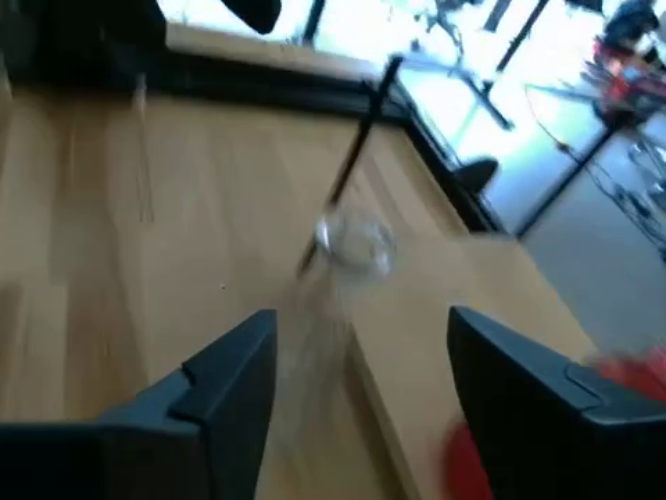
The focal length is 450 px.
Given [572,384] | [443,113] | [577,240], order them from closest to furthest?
[572,384] → [577,240] → [443,113]

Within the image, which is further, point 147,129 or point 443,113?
point 443,113

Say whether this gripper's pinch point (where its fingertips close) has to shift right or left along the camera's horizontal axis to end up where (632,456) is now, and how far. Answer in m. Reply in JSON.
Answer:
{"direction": "right", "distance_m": 0.026}

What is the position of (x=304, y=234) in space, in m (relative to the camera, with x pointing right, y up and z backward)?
(-0.024, 0.013, -0.382)

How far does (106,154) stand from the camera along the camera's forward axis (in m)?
0.363

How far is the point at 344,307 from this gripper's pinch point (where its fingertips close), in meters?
0.177

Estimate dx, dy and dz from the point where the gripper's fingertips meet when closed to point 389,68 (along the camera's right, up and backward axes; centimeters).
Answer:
(2.1, 11.3, -12.5)

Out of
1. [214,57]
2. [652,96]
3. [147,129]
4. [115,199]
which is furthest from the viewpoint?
[652,96]

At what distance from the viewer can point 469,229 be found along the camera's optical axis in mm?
468

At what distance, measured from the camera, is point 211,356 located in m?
0.077

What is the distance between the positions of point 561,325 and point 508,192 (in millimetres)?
2238

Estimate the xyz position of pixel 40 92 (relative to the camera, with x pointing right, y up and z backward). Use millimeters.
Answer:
(-255, 137, -383)

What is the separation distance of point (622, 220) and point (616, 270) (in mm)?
572

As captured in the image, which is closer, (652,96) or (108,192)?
(108,192)

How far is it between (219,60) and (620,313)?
2.123 meters

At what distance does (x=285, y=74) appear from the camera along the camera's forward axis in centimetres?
51.9

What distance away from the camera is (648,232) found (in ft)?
8.728

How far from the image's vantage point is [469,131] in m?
2.739

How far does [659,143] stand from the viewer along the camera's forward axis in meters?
3.491

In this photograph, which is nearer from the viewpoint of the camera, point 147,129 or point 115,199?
point 115,199

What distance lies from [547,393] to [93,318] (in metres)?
0.269

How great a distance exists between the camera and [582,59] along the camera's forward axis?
396.2 centimetres

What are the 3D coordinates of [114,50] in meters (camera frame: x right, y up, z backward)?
(-0.200, 0.182, -0.404)

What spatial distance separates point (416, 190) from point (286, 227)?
0.174 metres

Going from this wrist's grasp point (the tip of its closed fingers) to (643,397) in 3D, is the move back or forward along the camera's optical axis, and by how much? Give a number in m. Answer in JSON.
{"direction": "back", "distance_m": 0.045}

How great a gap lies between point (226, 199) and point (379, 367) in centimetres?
19.6

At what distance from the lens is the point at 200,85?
1.475 feet
